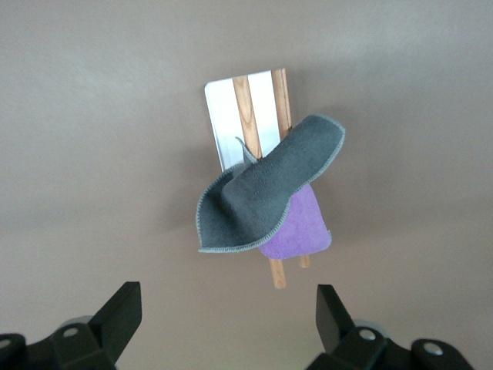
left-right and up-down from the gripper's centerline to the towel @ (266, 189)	Right: 0.027 meters, up: 0.049 meters.
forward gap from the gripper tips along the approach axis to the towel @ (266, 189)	0.141 meters.
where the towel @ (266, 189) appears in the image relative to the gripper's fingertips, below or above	Above.
